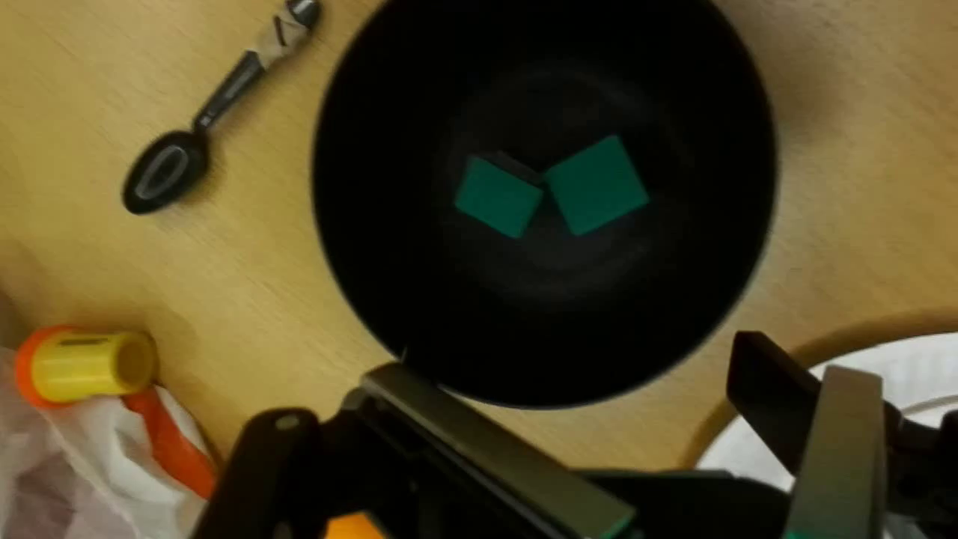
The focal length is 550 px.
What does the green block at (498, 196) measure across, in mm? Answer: 23 mm.
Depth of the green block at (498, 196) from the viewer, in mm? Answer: 232 mm.
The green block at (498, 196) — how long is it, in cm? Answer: 3 cm.
